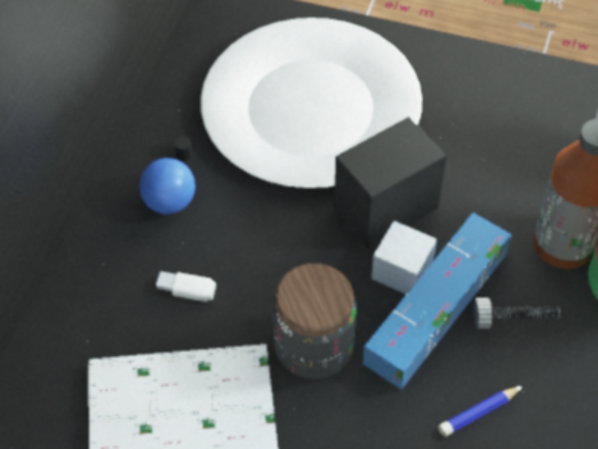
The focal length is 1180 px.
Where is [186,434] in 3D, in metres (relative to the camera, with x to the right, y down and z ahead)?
(-0.102, 0.190, 1.073)

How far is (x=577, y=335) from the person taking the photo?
1.15m

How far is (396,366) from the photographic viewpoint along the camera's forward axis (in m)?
1.09

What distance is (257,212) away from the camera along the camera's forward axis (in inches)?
48.12

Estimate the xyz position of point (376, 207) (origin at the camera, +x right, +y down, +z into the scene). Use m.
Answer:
(0.073, -0.016, 1.144)

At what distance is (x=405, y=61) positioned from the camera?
1.31m

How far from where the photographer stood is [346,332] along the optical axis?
41.83 inches

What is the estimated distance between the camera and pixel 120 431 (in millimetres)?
1074

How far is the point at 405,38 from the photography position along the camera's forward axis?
135.3cm

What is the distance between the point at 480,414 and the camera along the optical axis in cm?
109.2

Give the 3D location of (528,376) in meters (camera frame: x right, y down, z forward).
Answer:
(0.209, 0.139, 1.122)

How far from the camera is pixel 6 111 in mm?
993
